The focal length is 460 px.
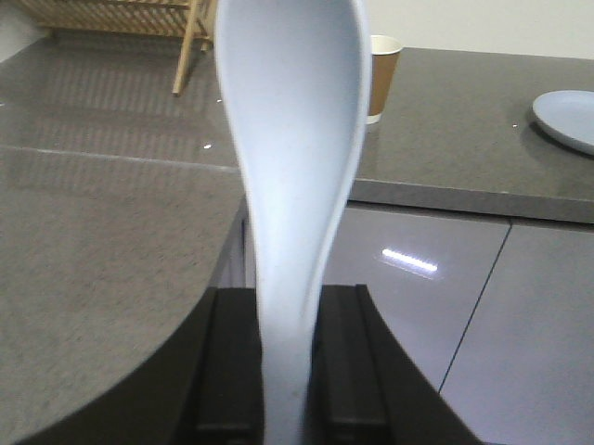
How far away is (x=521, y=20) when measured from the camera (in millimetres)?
1061

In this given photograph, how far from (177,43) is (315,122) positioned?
109.0 centimetres

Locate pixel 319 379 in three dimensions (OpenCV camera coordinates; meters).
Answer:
(0.006, 0.033, 0.088)

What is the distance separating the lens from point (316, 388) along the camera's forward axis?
0.297ft

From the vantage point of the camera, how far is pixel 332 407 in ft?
0.246

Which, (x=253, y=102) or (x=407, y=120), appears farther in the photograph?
(x=407, y=120)

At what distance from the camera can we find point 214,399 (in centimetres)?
7.8

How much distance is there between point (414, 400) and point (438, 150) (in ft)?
2.362

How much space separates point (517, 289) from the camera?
2.549 ft

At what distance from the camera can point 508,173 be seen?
0.698m

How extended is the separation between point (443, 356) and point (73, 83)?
910mm

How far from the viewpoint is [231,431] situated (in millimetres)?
72

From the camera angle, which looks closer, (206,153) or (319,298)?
(319,298)

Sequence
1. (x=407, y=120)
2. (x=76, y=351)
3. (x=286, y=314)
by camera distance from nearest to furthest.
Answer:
(x=286, y=314)
(x=76, y=351)
(x=407, y=120)

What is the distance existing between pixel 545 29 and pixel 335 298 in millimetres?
1201

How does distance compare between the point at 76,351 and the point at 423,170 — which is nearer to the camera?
the point at 76,351

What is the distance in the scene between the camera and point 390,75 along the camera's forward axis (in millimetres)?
745

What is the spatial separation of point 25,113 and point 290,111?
2.860 ft

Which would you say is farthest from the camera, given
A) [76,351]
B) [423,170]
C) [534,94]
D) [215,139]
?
[534,94]

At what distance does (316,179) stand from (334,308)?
0.031 meters

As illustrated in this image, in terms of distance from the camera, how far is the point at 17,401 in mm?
399

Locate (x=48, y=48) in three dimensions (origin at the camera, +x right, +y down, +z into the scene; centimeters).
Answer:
(-54.7, -35.9, 105.9)

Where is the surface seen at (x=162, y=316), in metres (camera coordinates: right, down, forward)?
(-0.130, 0.118, 0.484)
